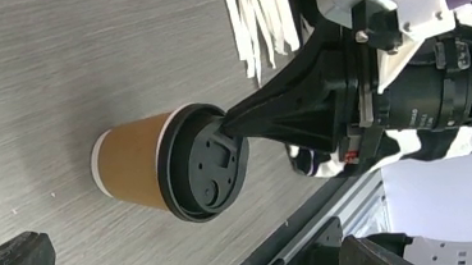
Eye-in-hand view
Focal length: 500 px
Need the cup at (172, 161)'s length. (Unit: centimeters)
I'd guess 11.9 centimetres.
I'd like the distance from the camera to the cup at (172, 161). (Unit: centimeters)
Approximately 34.7 centimetres.
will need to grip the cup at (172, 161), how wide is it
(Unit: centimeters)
7.8 centimetres, roughly.
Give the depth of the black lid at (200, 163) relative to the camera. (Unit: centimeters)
The black lid at (200, 163) sits about 35.4 centimetres away.
